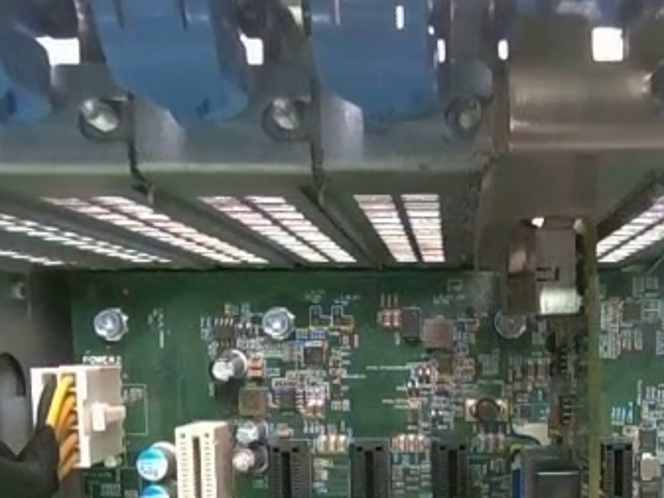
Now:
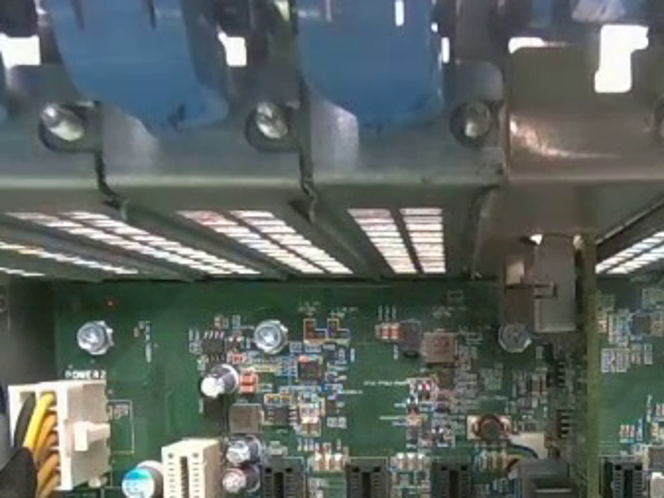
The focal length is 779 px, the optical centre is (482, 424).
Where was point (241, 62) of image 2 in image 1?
[258, 60]
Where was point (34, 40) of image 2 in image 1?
[74, 41]
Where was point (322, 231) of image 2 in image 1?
[329, 217]
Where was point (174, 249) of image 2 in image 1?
[190, 236]
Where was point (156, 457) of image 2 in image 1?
[169, 438]
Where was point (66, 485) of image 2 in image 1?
[84, 462]
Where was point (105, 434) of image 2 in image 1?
[121, 415]
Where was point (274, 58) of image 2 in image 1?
[287, 57]
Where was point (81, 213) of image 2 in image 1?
[111, 198]
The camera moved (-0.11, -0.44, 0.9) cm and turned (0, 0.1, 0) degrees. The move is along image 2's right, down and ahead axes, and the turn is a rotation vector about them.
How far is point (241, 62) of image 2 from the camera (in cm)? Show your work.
Same point in image 1: (258, 60)
Lens distortion: small
Corrected for the turn = (258, 60) rotated by (0, -0.1, 0) degrees = (257, 60)
Disparity in x = 257 - 241 = 16 px
Pixels from centre = 257 - 482 = -225 px
Depth = (focal length × move right - pixels from centre × move ahead) / disparity = (779 × (-0.11) - (-225) × 0.9) / 16 = (-85.69 - (-202.5)) / 16 = 116.81 / 16 = 7.3 cm
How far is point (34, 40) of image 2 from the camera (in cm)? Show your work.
Same point in image 1: (74, 41)
Lens distortion: too large to triangulate
Depth ≈ 7.4 cm
